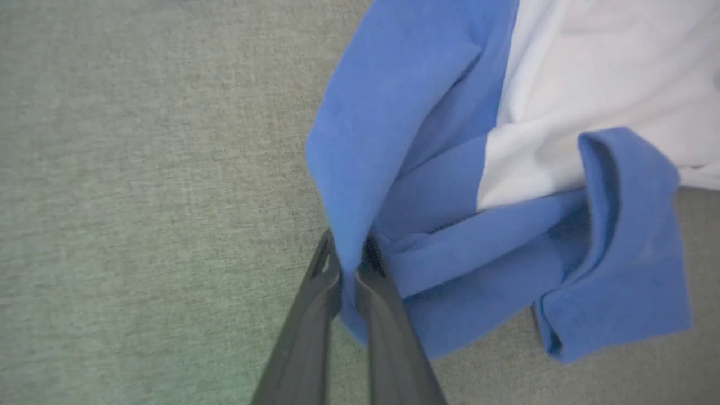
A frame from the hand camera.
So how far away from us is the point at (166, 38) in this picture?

The depth of the point at (166, 38) is 11.8 cm.

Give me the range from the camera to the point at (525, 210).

Relative to the camera, the point at (525, 210) sits at a depth of 11.1 cm.

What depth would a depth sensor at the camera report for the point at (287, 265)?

The point at (287, 265) lies at roughly 10.4 cm from the camera.

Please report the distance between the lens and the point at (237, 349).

The distance between the lens and the point at (237, 349) is 9.7 cm.

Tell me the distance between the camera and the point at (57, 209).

The camera sees the point at (57, 209) at a depth of 9.8 cm.

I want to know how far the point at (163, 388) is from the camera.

The depth of the point at (163, 388) is 9.2 cm.

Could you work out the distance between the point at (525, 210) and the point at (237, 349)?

Measured point to point, the point at (525, 210) and the point at (237, 349) are 12.2 cm apart.

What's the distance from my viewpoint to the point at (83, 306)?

The depth of the point at (83, 306) is 9.3 cm.

